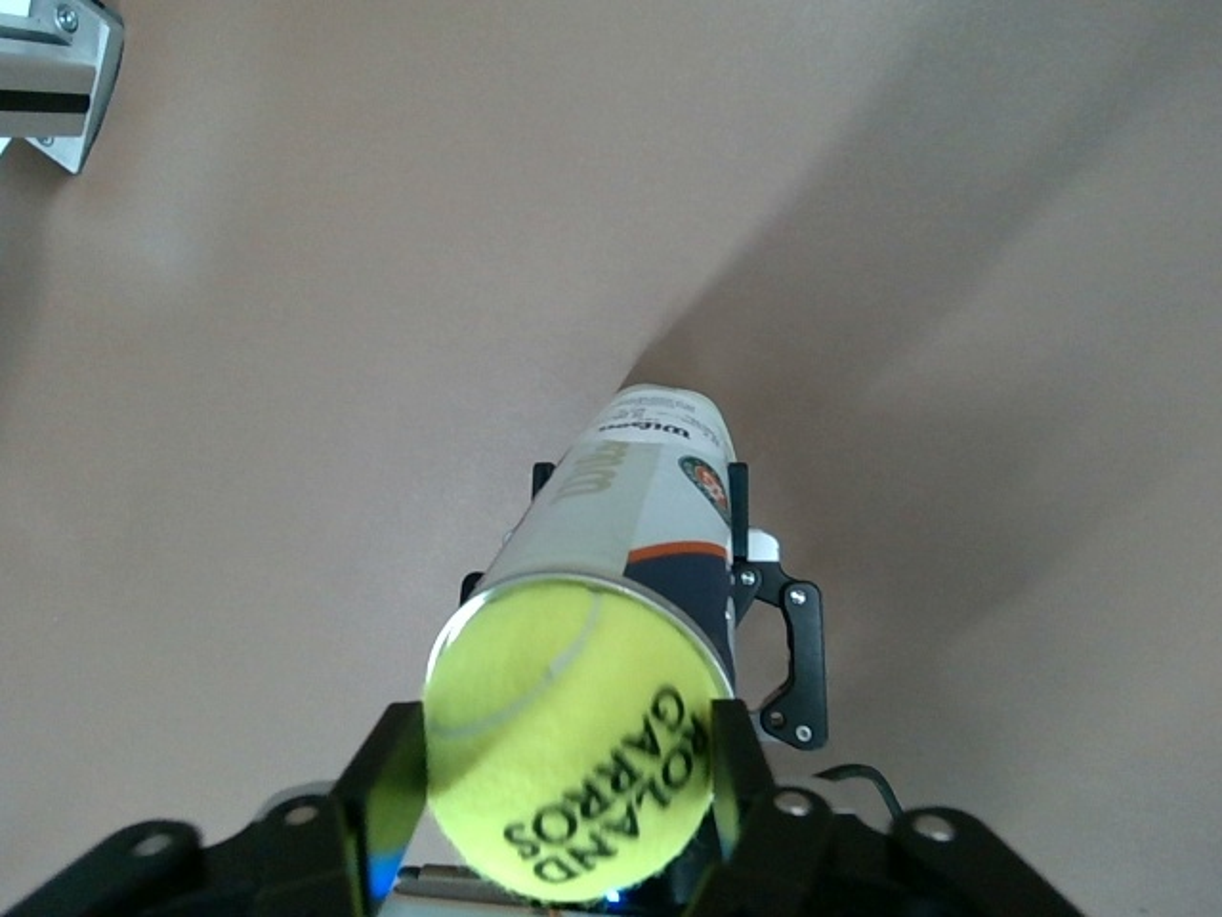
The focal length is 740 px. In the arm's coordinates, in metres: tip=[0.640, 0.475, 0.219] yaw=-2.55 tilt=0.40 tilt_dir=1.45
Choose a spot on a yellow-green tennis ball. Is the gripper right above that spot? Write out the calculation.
Yellow-green tennis ball: pixel (569, 698)
Spot straight below the gripper: (566, 730)
Error right in the image: about 0.006 m
Error up in the image: about 0.023 m
Image right, in the arm's axes = (cos(yaw), sin(yaw)) = (cos(-2.55), sin(-2.55)) = (-0.830, -0.558)
Image up, in the arm's axes = (-sin(yaw), cos(yaw)) = (0.558, -0.830)
Move = error right * image right + error up * image up = 0.006 * (-0.830, -0.558) + 0.023 * (0.558, -0.830) = (0.008, -0.022) m
New position = tip + move = (0.640, 0.475) + (0.008, -0.022) = (0.648, 0.453) m
Length of the move = sqrt(0.008^2 + (-0.022)^2) = 0.023 m
Lined up (within 0.02 m)? 0.023 >= 0.02, so no
